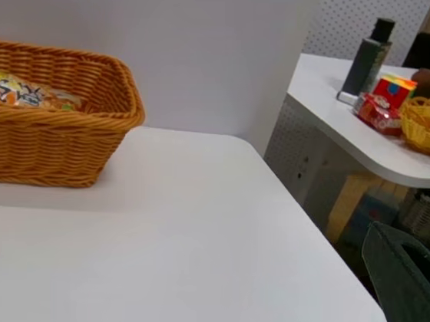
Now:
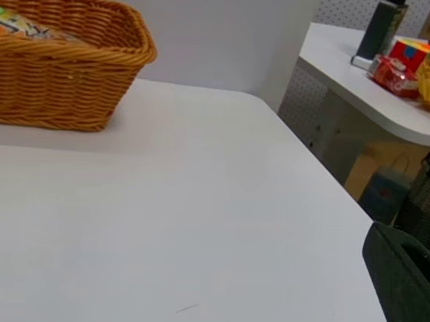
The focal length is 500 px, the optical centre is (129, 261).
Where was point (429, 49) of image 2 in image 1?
[412, 86]
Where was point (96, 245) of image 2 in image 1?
[86, 315]
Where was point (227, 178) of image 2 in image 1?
[214, 233]
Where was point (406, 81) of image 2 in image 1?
[390, 120]
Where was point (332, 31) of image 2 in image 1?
[320, 62]
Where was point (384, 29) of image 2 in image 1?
[368, 65]
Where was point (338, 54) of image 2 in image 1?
[325, 88]
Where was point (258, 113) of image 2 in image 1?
[245, 158]
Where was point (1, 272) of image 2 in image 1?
out of view
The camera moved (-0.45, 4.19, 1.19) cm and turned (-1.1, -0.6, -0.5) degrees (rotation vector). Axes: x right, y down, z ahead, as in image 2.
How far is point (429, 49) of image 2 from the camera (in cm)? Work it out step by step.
In image 1: (412, 86)
Lens distortion: too large to triangulate
Estimated depth ≈ 81.4 cm
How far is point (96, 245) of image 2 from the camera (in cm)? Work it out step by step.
In image 1: (86, 315)
Lens distortion: small
Without the rotation = (86, 315) rotated by (1.1, 0.6, 0.5) degrees = (91, 305)
Parallax in y = 305 − 245 = 60 px
Pixels from centre = 305 − 261 = 44 px
Depth = (focal length × move down − pixels from centre × move ahead) ÷ parallax = (500 × 4.19 − 44 × 1.19) ÷ 60 = (2095 − 52.36) ÷ 60 = 2042.64 ÷ 60 = 34.0 cm
